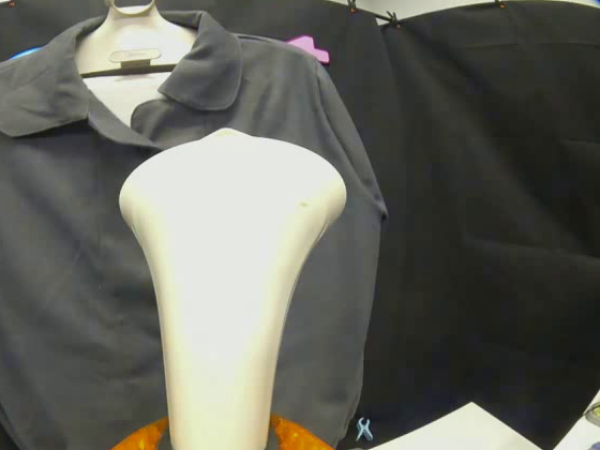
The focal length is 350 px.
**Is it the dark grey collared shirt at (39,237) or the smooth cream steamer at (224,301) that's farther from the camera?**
The dark grey collared shirt.

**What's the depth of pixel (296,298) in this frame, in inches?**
Approx. 13.1 in.

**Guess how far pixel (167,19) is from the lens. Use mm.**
Approx. 295 mm.

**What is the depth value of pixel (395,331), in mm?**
Approx. 1284 mm.

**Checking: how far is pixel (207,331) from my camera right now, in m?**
Approx. 0.106 m.

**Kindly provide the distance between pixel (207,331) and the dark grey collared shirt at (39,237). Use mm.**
Approx. 222 mm.

